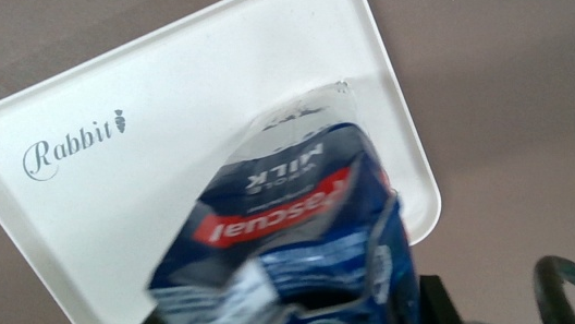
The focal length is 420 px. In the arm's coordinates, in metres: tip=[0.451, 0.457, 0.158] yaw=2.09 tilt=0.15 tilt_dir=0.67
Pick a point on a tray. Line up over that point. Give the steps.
Tray: pixel (118, 198)
Where the gripper would land: (315, 161)
Gap right in the image ≈ -0.144 m
Gap up in the image ≈ -0.022 m
Image right, in the arm's axes = (cos(yaw), sin(yaw)) = (cos(2.09), sin(2.09)) = (-0.496, 0.868)
Image up, in the arm's axes = (-sin(yaw), cos(yaw)) = (-0.868, -0.496)
Move = gap right × image right + gap up × image up = -0.144 × (-0.496, 0.868) + (-0.022) × (-0.868, -0.496) = (0.091, -0.114) m
New position = tip + move = (0.451, 0.457) + (0.091, -0.114) = (0.542, 0.343) m
Length of the move = √(0.091² + (-0.114)²) = 0.146 m
Lined up already (within 0.02 m)? 0.146 ≥ 0.02, so no
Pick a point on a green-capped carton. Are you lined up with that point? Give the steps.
Green-capped carton: pixel (296, 230)
Where the gripper would land: (315, 161)
Gap right in the image ≈ -0.001 m
Gap up in the image ≈ 0.044 m (as if seen from straight overhead; perspective puts the point's pixel below the landing spot)
Image right, in the arm's axes = (cos(yaw), sin(yaw)) = (cos(2.09), sin(2.09)) = (-0.496, 0.868)
Image up, in the arm's axes = (-sin(yaw), cos(yaw)) = (-0.868, -0.496)
Move = gap right × image right + gap up × image up = -0.001 × (-0.496, 0.868) + 0.044 × (-0.868, -0.496) = (-0.038, -0.023) m
New position = tip + move = (0.451, 0.457) + (-0.038, -0.023) = (0.413, 0.434) m
Length of the move = √((-0.038)² + (-0.023)²) = 0.044 m
Lined up (within 0.02 m)? 0.044 ≥ 0.02, so no
